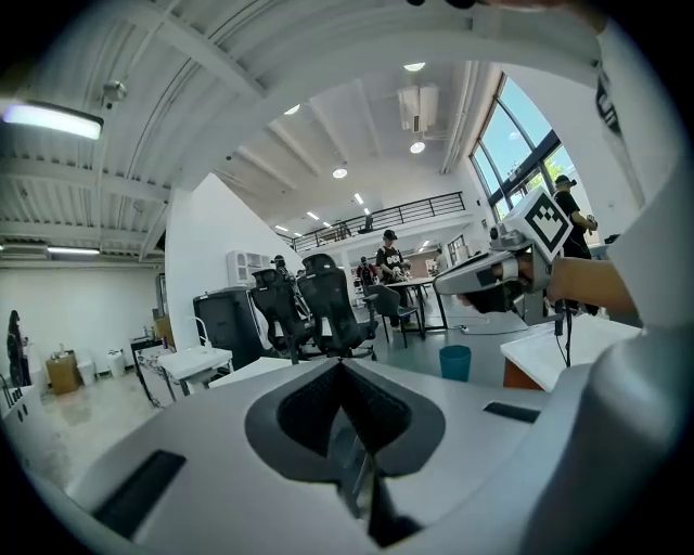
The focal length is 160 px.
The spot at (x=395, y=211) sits 6.18 meters from the camera.
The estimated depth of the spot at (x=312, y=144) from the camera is 5.12 meters.
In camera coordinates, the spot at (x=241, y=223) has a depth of 3.24 meters.
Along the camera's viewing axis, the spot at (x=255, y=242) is 3.60 meters out.
